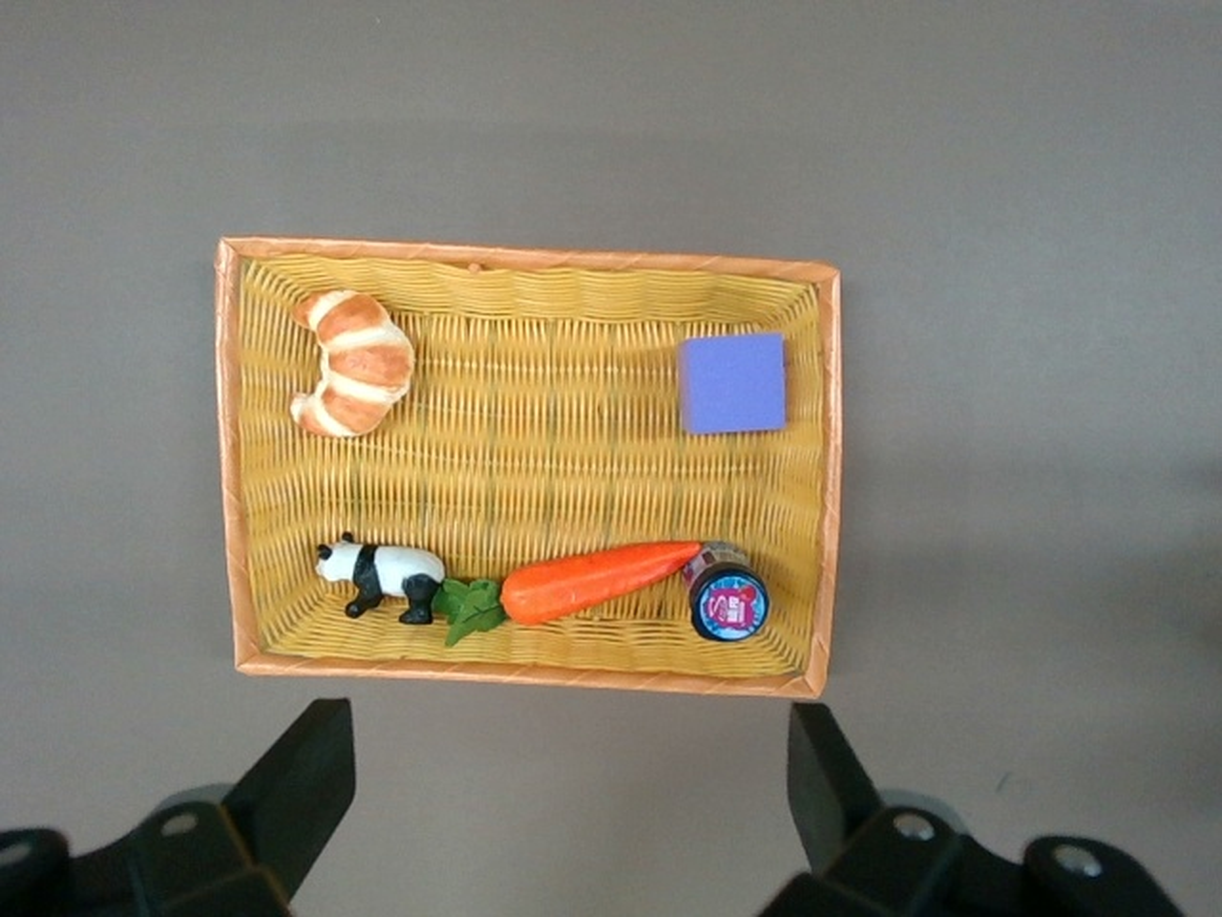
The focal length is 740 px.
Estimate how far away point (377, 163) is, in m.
0.515
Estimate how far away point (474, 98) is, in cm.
51.1
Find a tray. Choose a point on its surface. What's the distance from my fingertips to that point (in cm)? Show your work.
Where the fingertips would meet: pixel (570, 746), depth ≈ 16.4 cm
Tray: pixel (556, 440), depth ≈ 53.2 cm
Ahead = object depth - fingertip depth = 53.2 - 16.4 = 36.8 cm
Right of the fingertips ≈ -3.3 cm
Down from the fingertips ≈ -8.1 cm
Total distance = sqrt(ahead^2 + right^2 + down^2) = sqrt(36.8^2 + (-3.3)^2 + (-8.1)^2) = 37.8 cm
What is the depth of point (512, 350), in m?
0.527
